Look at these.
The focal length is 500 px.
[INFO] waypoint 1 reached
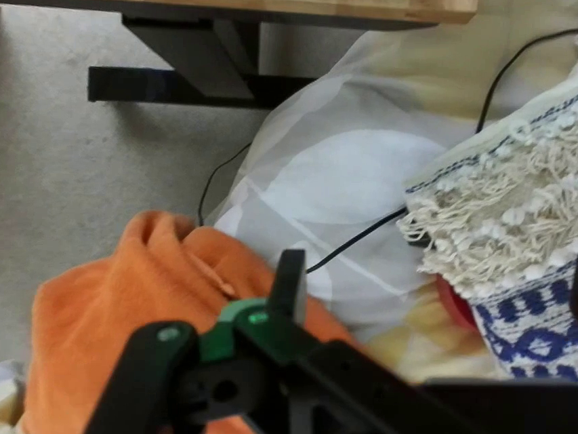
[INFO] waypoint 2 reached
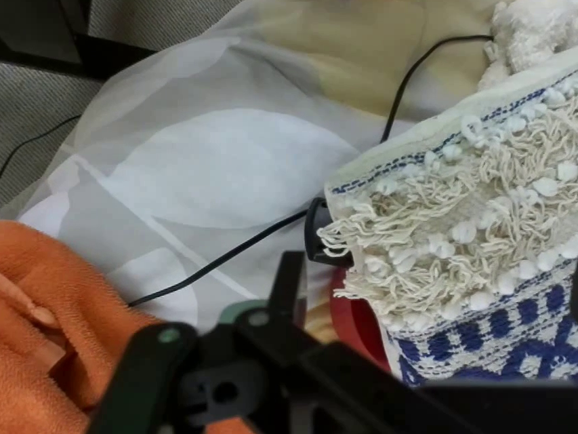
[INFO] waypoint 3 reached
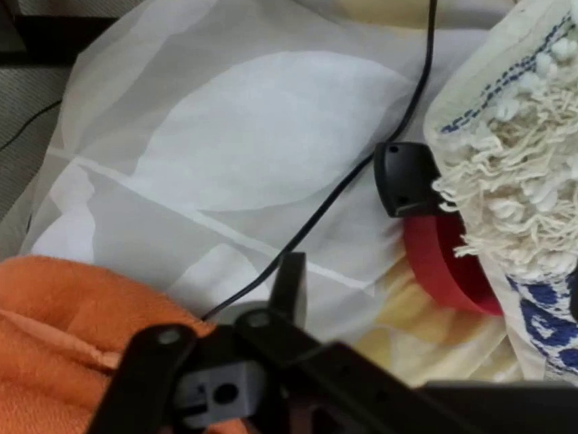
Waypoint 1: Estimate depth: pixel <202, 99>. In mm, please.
About 1115 mm.

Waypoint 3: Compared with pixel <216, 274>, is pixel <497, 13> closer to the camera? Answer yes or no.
No.

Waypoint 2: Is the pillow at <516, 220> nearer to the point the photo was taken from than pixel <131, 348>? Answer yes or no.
No.

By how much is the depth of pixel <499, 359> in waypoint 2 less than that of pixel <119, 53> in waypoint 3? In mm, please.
54 mm.

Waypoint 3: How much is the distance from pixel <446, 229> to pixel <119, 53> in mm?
About 256 mm.

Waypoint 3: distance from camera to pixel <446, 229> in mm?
About 328 mm.

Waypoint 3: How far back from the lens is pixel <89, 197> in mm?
About 320 mm.

